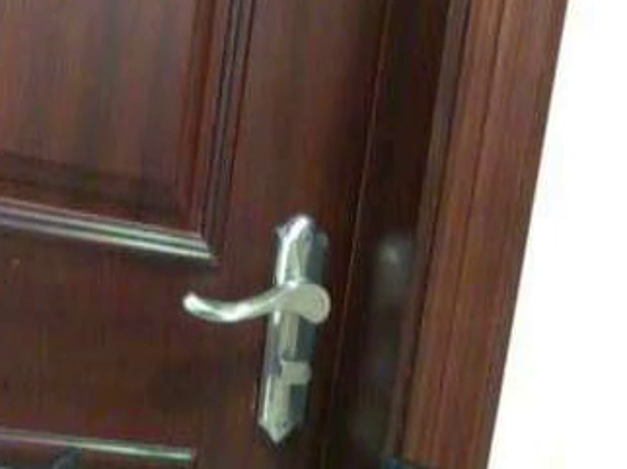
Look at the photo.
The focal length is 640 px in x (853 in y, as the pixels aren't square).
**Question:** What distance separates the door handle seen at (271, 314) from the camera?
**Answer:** 576 mm.

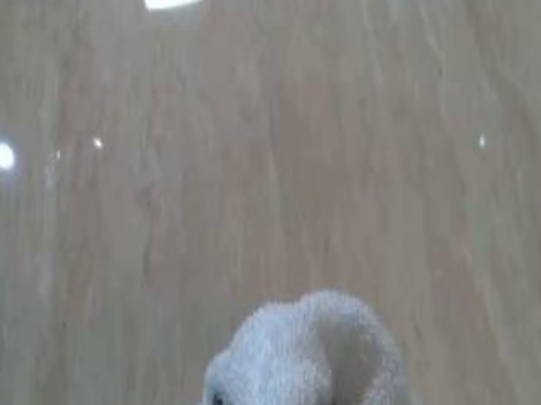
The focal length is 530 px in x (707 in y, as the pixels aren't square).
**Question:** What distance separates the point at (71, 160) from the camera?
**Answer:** 382 mm.

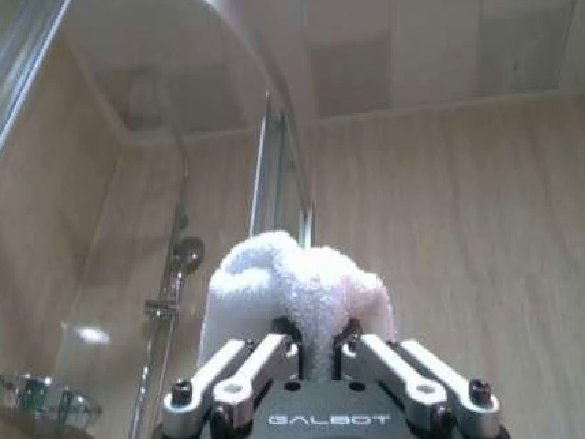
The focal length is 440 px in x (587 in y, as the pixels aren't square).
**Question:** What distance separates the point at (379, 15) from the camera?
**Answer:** 1509 mm.

